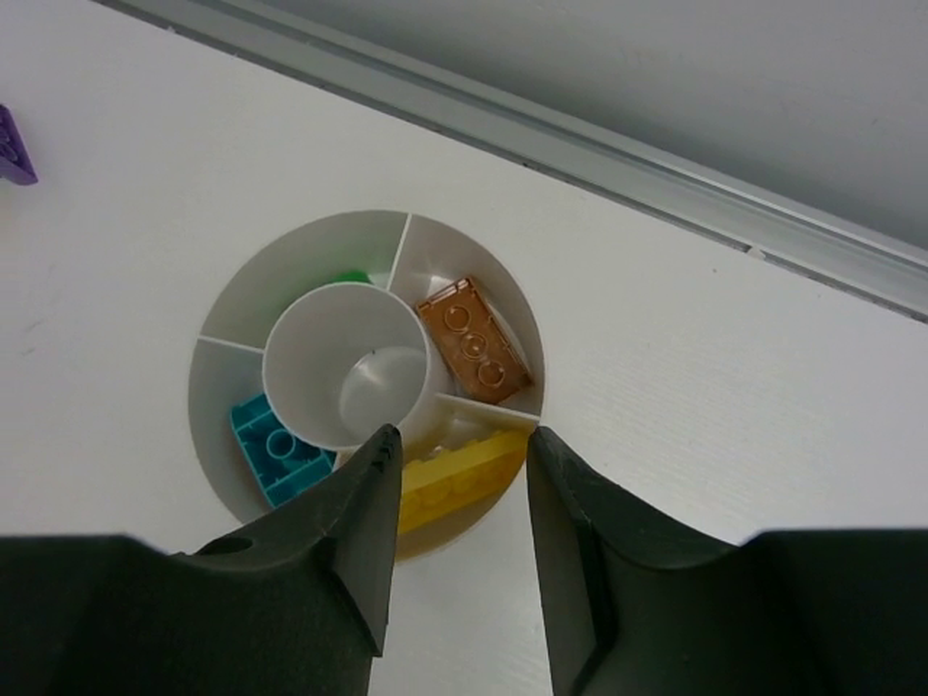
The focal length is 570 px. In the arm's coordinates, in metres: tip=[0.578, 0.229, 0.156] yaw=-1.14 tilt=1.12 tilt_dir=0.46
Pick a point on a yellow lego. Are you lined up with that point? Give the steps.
Yellow lego: at (464, 473)
Spot straight below the gripper: (479, 468)
Error right in the image ~ -0.007 m
Error up in the image ~ -0.002 m
Image right, in the arm's axes = (cos(yaw), sin(yaw)) = (cos(-1.14), sin(-1.14)) = (0.418, -0.909)
Image up, in the arm's axes = (-sin(yaw), cos(yaw)) = (0.909, 0.418)
Move = error right * image right + error up * image up = -0.007 * (0.418, -0.909) + (-0.002) * (0.909, 0.418) = (-0.005, 0.006) m
Goal = tip + move = (0.578, 0.229) + (-0.005, 0.006) = (0.573, 0.235) m
Length of the move = sqrt((-0.005)**2 + 0.006**2) = 0.008 m
Lined up (within 0.02 m)? 0.008 < 0.02, so yes
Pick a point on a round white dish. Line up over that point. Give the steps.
Round white dish: at (200, 399)
Spot straight below the gripper: (479, 468)
Error right in the image ~ -0.116 m
Error up in the image ~ 0.028 m
Image right, in the arm's axes = (cos(yaw), sin(yaw)) = (cos(-1.14), sin(-1.14)) = (0.418, -0.909)
Image up, in the arm's axes = (-sin(yaw), cos(yaw)) = (0.909, 0.418)
Move = error right * image right + error up * image up = -0.116 * (0.418, -0.909) + 0.028 * (0.909, 0.418) = (-0.023, 0.117) m
Goal = tip + move = (0.578, 0.229) + (-0.023, 0.117) = (0.555, 0.346) m
Length of the move = sqrt((-0.023)**2 + 0.117**2) = 0.119 m
Lined up already (within 0.02 m)? 0.119 >= 0.02, so no
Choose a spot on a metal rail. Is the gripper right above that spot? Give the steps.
Metal rail: at (580, 145)
Spot straight below the gripper: (479, 468)
Error right in the image ~ 0.065 m
Error up in the image ~ 0.211 m
Image right, in the arm's axes = (cos(yaw), sin(yaw)) = (cos(-1.14), sin(-1.14)) = (0.418, -0.909)
Image up, in the arm's axes = (-sin(yaw), cos(yaw)) = (0.909, 0.418)
Move = error right * image right + error up * image up = 0.065 * (0.418, -0.909) + 0.211 * (0.909, 0.418) = (0.219, 0.029) m
Goal = tip + move = (0.578, 0.229) + (0.219, 0.029) = (0.797, 0.258) m
Length of the move = sqrt(0.219**2 + 0.029**2) = 0.221 m
Lined up (within 0.02 m)? 0.221 >= 0.02, so no
